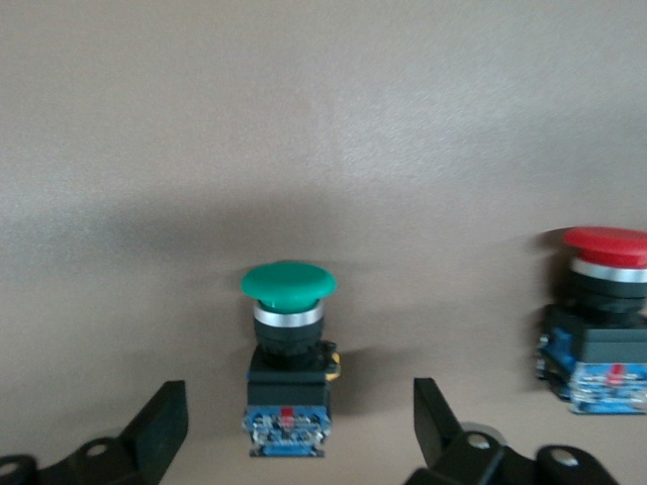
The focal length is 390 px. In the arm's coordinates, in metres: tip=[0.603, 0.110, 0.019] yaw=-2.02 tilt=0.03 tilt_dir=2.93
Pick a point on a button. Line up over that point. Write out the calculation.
Button: at (287, 334)
Spot straight below the gripper: (300, 386)
Offset right in the image ≈ -0.005 m
Offset up in the image ≈ 0.023 m
Image right, in the arm's axes = (cos(yaw), sin(yaw)) = (cos(-2.02), sin(-2.02)) = (-0.434, -0.901)
Image up, in the arm's axes = (-sin(yaw), cos(yaw)) = (0.901, -0.434)
Move = offset right × image right + offset up × image up = -0.005 × (-0.434, -0.901) + 0.023 × (0.901, -0.434) = (0.023, -0.005) m
New position = tip + move = (0.603, 0.110) + (0.023, -0.005) = (0.626, 0.105) m
Length of the move = √(0.023² + (-0.005)²) = 0.024 m
Lined up to begin with (within 0.02 m)? 0.024 ≥ 0.02, so no
